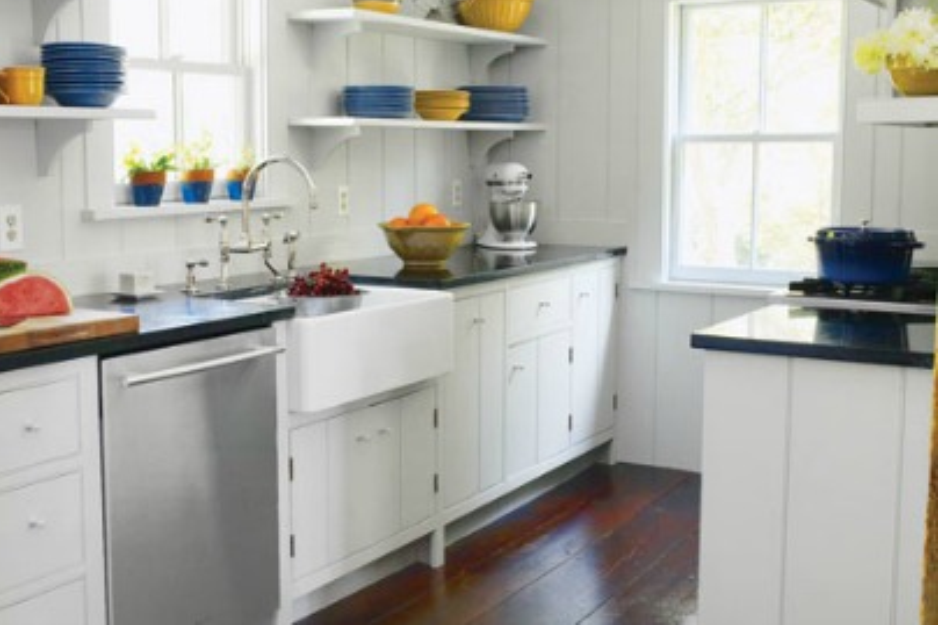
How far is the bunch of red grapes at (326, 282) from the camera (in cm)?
349.8
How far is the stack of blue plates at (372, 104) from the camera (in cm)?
414.5
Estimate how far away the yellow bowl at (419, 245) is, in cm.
400.0
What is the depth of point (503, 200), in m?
4.719
